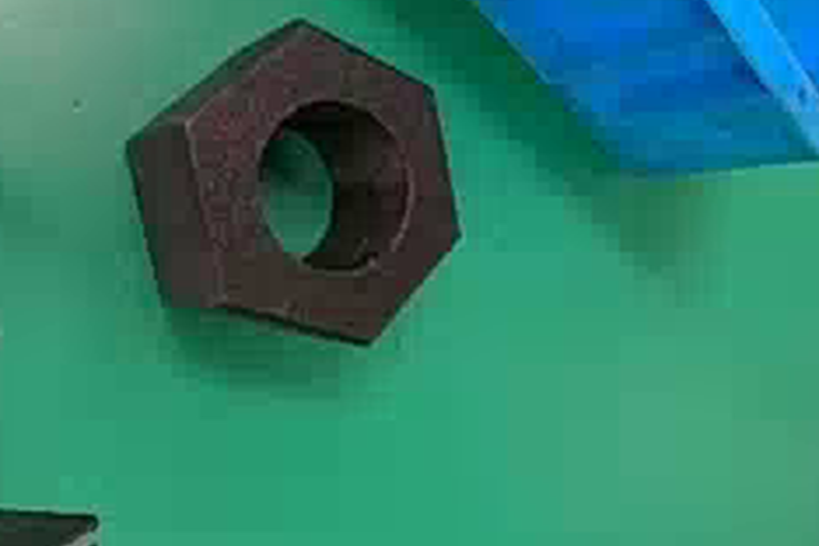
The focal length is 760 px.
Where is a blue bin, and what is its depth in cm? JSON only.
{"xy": [684, 15], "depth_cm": 27.8}
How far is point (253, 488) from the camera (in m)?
0.26
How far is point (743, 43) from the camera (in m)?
0.26
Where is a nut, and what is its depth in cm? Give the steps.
Pixel: (302, 85)
Edges: (144, 224), (444, 156)
Span in the image = sqrt((444 - 144)^2 + (224 - 156)^2) = 308 px
Actual span: about 9.3 cm
Depth = focal length * actual span / span in the image = 760 * 9.3 / 308 = 22.9 cm
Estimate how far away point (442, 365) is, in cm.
30.8
